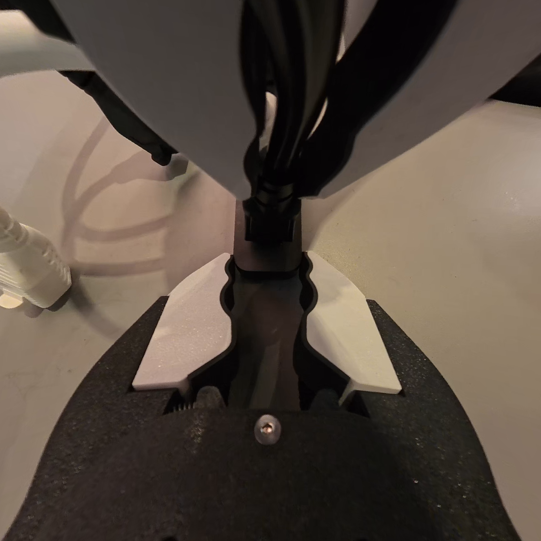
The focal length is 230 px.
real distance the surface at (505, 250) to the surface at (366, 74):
7.1 in
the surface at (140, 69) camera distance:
1.2 in
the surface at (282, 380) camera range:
5.2 in
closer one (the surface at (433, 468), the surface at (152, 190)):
The surface at (433, 468)
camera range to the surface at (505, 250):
6.0 in
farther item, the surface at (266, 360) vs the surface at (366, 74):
The surface at (266, 360)
